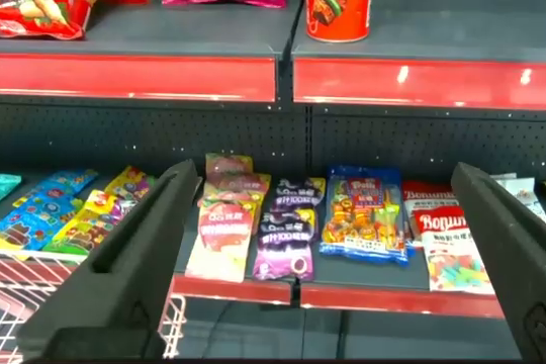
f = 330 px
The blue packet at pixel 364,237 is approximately fifteen centimetres in width.
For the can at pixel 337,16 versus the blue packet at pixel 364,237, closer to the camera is the can.
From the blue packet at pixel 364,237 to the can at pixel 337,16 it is forty centimetres.
